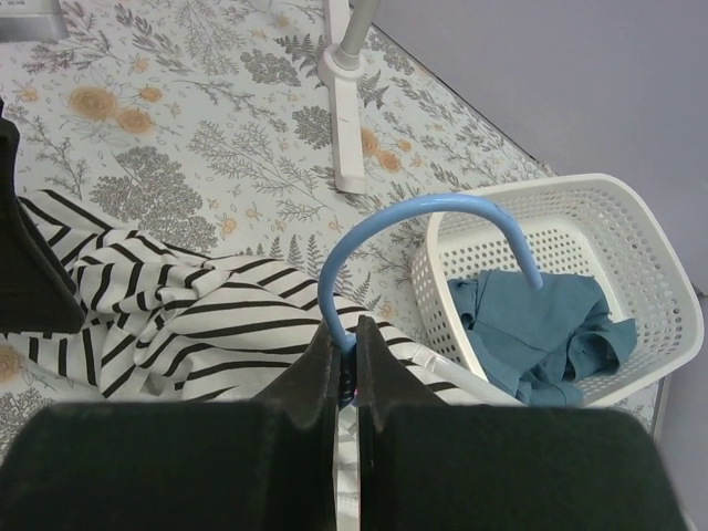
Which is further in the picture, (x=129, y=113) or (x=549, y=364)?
(x=549, y=364)

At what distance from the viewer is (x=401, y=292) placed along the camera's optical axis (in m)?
0.47

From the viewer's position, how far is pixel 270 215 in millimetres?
451

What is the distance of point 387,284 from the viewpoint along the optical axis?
1.549 feet

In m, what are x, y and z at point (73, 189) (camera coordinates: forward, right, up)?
(0.388, -0.253, 0.073)

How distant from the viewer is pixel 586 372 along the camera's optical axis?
486 mm

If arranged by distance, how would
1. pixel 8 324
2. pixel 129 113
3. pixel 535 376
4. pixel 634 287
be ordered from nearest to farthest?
pixel 8 324 → pixel 129 113 → pixel 535 376 → pixel 634 287

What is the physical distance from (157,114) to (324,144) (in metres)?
0.18

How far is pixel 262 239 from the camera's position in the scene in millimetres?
438

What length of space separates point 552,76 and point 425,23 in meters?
0.19

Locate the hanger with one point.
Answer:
(413, 205)

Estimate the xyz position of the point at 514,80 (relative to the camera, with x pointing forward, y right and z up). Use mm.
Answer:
(600, 223, 264)

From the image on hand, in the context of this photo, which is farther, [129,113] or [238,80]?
[238,80]

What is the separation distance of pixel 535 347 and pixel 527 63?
1.255 ft

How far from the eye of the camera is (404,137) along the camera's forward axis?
0.56 m

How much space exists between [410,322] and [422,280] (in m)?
0.05

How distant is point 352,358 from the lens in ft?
0.41

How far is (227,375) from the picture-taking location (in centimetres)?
29.7
